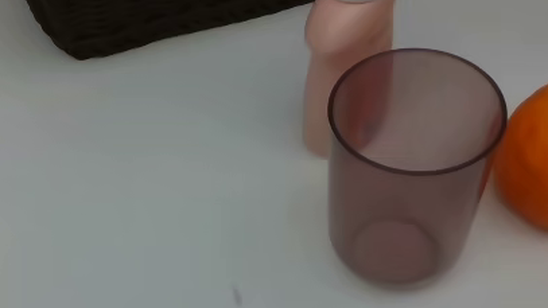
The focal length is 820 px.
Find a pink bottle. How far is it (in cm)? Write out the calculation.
Location: (350, 23)
Endpoints: (305, 40), (391, 44)
Apparent span = √((391 − 305)² + (44 − 40)²) = 86 px
Actual span ≈ 4.4 cm
Depth = focal length × actual span / apparent span = 820 × 4.4 / 86 = 42.0 cm
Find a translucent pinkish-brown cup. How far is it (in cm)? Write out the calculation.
Location: (419, 116)
Endpoints: (418, 50), (418, 283)
Apparent span = 283 − 50 = 233 px
Actual span ≈ 10.7 cm
Depth = focal length × actual span / apparent span = 820 × 10.7 / 233 = 37.7 cm
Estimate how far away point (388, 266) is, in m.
0.378
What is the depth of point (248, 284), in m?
0.407
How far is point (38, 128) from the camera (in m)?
0.474
